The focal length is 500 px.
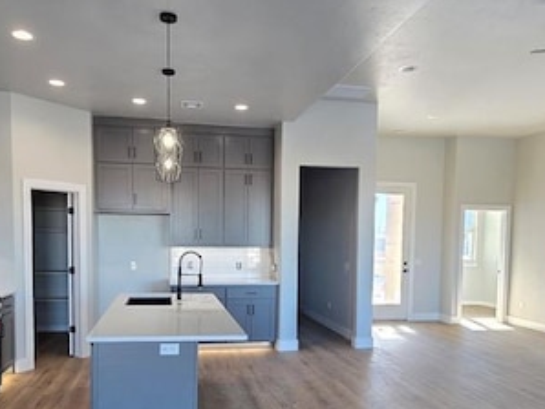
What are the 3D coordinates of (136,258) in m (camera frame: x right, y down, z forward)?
(-1.82, 0.76, 6.66)

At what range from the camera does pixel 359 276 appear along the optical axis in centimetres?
652

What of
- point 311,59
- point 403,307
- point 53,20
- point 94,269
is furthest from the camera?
point 403,307

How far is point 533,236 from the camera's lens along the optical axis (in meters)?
8.35

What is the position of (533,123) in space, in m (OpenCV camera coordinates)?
(3.91, -1.16, 7.82)

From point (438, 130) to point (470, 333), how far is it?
3.28 m

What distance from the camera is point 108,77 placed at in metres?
4.80

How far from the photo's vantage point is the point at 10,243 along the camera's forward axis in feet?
16.8

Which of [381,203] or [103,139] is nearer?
[103,139]

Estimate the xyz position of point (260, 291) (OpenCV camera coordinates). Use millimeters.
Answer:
(-157, 1142, 6328)

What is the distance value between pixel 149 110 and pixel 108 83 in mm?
1112

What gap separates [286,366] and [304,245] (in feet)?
11.9

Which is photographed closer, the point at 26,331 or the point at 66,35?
the point at 66,35

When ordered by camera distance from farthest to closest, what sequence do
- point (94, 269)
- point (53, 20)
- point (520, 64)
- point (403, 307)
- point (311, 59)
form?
point (403, 307)
point (94, 269)
point (520, 64)
point (311, 59)
point (53, 20)

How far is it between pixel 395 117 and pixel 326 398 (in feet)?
14.7

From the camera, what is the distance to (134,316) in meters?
3.37

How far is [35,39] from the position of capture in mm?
3915

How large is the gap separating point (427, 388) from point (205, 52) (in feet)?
12.0

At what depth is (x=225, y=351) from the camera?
6.19 m

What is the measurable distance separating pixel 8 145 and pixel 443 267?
6.88 metres

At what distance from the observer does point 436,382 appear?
4.93 metres

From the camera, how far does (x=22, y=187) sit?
17.4ft
